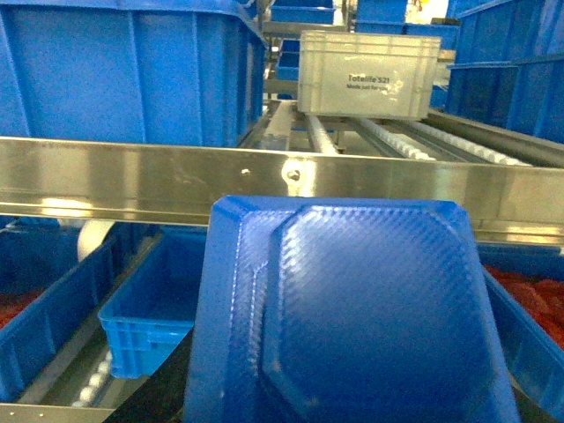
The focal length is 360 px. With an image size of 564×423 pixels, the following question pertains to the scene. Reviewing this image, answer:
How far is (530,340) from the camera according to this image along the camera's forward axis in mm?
767

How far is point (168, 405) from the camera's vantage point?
2.45 inches

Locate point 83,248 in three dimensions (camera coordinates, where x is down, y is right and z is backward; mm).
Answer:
(78, -583, -1005)

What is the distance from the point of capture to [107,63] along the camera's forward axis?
0.37m

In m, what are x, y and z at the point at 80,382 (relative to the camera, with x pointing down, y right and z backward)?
(0.349, -0.447, -0.759)

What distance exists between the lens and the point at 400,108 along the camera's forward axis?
40.48 inches

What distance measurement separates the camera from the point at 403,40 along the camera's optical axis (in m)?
0.94

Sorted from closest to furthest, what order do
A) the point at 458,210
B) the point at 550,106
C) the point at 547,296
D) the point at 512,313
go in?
the point at 458,210, the point at 550,106, the point at 512,313, the point at 547,296

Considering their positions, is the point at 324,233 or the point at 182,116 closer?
the point at 324,233

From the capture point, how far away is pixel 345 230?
68 millimetres

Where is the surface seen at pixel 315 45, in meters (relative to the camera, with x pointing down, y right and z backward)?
(-0.477, 0.072, -0.963)

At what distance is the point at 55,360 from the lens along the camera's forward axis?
77.6 cm

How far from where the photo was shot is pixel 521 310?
808mm

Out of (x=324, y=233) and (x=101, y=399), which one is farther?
(x=101, y=399)

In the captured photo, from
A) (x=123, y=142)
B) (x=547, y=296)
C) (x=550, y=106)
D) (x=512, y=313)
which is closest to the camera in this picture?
(x=123, y=142)

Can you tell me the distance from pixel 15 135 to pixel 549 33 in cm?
103.2

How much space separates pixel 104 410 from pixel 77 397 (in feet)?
0.34

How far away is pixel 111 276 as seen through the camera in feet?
3.46

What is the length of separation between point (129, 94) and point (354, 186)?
269 millimetres

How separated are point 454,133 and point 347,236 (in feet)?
3.19

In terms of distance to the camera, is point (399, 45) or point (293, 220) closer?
point (293, 220)

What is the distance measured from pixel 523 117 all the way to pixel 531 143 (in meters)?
0.17

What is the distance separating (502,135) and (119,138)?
72.1 centimetres
